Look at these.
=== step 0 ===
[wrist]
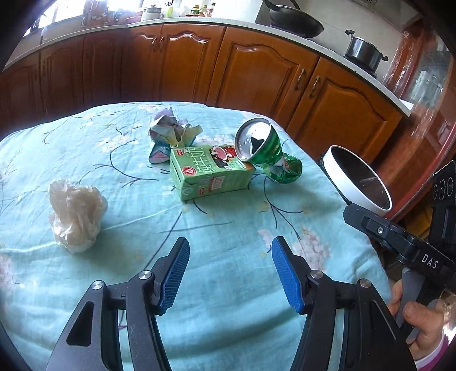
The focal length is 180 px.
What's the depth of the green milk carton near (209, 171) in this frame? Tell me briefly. Approximately 7.4 inches.
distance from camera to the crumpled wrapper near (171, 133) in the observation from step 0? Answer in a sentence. The crumpled wrapper near (171, 133) in the observation from step 0 sits about 8.7 inches away.
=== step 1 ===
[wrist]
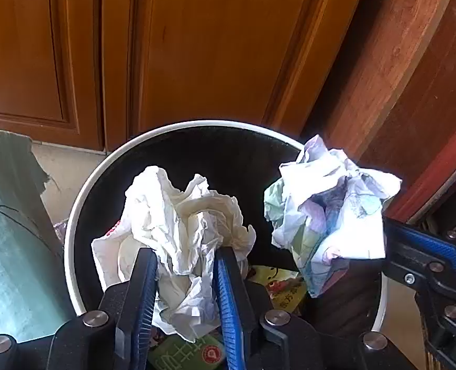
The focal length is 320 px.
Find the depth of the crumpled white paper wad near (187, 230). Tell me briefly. Depth: 4.6 inches.
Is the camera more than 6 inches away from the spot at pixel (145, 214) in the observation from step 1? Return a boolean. False
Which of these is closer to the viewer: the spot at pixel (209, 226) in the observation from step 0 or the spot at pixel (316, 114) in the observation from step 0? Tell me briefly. The spot at pixel (209, 226) in the observation from step 0.
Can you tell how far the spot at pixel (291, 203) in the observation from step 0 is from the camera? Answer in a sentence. I'd say 9.6 inches.
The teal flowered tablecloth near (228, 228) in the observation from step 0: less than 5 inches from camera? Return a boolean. False
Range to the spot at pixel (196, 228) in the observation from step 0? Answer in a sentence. It's 7.3 inches away.
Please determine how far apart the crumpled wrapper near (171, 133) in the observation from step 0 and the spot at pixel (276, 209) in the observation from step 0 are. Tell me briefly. Roughly 6.7 inches.
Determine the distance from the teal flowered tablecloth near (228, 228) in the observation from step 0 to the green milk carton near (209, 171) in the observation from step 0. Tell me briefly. Estimated: 2.5 inches.
